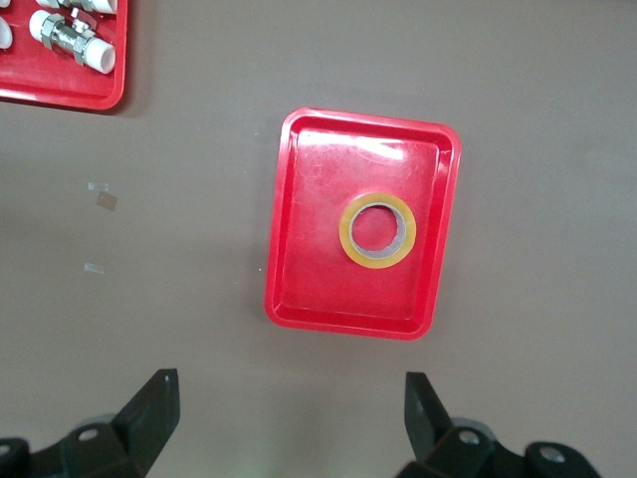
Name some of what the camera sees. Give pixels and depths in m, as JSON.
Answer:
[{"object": "tape", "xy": [345, 232], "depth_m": 0.565}, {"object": "tray", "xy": [318, 199], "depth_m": 0.602}]

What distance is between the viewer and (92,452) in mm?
99

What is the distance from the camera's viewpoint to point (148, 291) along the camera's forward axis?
0.63m

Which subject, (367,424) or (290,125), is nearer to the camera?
(290,125)

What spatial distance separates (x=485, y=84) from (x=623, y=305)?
1.398 feet

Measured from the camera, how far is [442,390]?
65.1cm

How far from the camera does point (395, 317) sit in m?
0.63

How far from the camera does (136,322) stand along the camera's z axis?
0.63 m

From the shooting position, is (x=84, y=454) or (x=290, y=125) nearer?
(x=84, y=454)

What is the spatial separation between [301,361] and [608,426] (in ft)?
1.78

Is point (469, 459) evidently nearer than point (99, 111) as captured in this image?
Yes

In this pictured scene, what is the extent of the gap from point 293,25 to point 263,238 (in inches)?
12.62

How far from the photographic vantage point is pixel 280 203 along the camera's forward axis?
0.57 metres

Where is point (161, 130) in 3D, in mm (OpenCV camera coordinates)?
(-243, -168, 586)

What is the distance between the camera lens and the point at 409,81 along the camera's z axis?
57.3 centimetres

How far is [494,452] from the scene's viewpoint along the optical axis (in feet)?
0.33

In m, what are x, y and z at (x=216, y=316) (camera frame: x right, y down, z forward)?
(-0.172, 0.124, 0.632)

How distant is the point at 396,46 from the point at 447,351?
1.597ft
